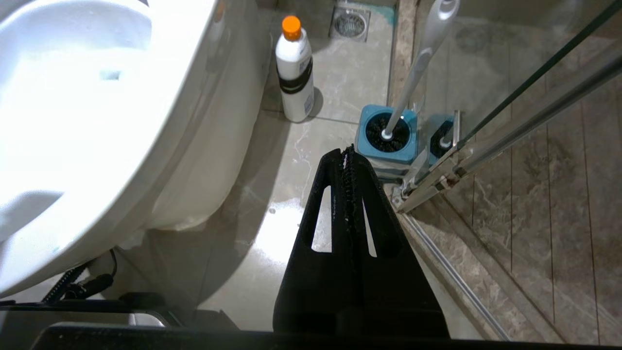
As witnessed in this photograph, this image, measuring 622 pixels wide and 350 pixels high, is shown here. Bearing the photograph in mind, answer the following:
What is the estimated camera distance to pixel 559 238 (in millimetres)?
556

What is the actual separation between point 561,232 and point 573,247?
30 millimetres

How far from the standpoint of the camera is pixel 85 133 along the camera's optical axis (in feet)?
1.45

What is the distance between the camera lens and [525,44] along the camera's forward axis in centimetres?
23.0

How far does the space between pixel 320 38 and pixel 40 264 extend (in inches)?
27.77

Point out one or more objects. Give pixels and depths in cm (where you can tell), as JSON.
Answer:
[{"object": "brush", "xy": [417, 62]}, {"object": "orange cap", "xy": [291, 27], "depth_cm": 44.6}]

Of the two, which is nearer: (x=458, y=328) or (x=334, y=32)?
(x=458, y=328)

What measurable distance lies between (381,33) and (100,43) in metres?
0.60

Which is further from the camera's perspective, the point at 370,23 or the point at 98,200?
the point at 370,23

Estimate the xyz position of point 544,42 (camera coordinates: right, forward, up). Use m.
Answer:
(0.156, 0.206, 0.089)

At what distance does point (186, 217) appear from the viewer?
0.56 meters

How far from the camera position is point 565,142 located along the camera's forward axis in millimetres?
621

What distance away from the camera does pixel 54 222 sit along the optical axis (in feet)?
0.79

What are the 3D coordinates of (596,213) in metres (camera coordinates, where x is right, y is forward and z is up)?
(0.527, 0.569, -0.070)

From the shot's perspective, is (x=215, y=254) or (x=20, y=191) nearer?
(x=20, y=191)

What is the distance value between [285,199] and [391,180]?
0.21 m

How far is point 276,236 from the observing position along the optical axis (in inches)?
23.63

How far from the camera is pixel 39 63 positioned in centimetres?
46.1
